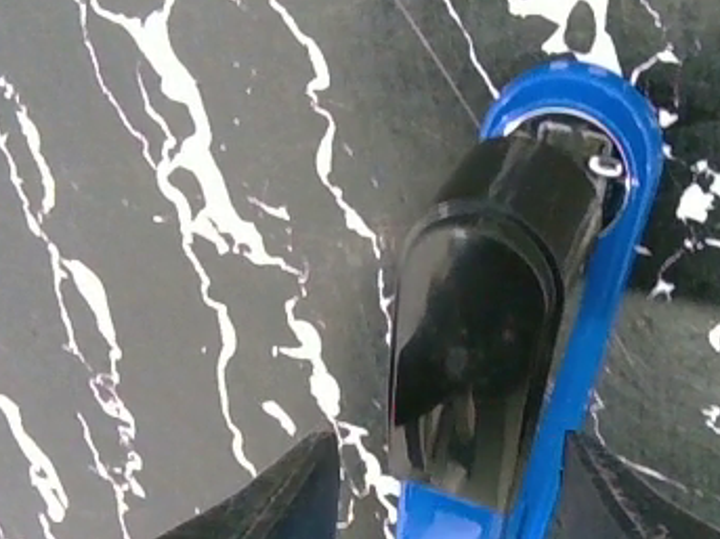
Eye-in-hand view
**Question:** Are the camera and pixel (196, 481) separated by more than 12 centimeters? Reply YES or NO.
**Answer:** YES

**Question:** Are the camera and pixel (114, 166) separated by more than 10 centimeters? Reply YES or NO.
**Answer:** YES

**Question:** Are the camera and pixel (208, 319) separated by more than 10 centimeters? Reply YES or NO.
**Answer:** YES

